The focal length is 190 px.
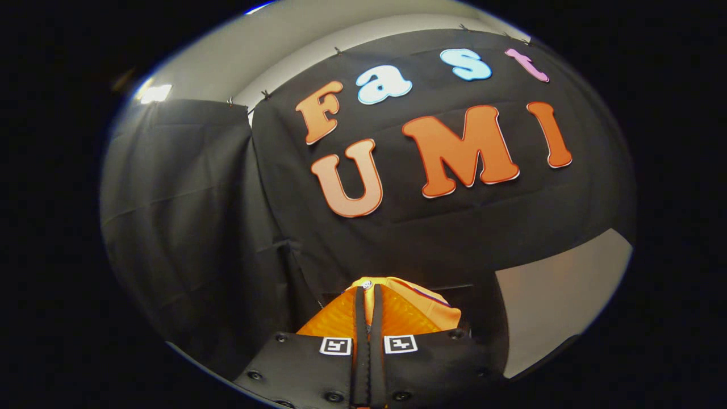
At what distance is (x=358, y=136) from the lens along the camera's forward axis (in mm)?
745

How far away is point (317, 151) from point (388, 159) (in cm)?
36.9

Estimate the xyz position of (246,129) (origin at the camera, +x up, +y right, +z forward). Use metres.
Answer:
(0.621, -0.801, 0.907)

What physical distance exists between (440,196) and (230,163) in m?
1.061

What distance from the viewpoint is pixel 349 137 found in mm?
762

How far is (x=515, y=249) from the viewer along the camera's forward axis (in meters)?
0.574

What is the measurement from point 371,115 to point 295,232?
2.491 feet

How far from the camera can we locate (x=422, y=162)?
0.660 meters

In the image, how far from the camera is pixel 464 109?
0.549m

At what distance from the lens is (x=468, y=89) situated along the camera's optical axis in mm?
518

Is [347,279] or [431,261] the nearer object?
[431,261]

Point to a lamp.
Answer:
(154, 93)

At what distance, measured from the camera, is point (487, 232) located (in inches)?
24.20

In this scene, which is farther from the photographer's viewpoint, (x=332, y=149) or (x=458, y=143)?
(x=332, y=149)

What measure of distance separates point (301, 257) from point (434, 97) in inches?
42.69

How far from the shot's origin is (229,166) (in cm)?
77.4

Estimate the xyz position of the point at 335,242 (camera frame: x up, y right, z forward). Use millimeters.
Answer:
(-173, -163, 909)

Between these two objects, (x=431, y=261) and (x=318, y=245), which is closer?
(x=431, y=261)
